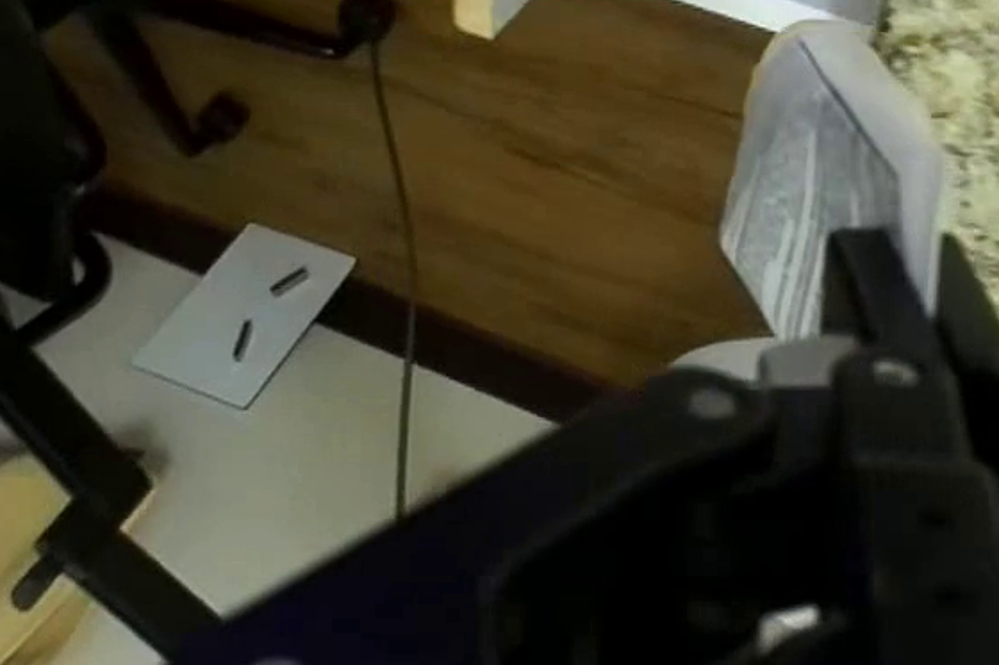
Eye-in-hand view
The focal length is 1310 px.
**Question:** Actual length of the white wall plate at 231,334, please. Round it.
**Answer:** 27 centimeters

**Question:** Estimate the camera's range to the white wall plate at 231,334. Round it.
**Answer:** 192 centimeters

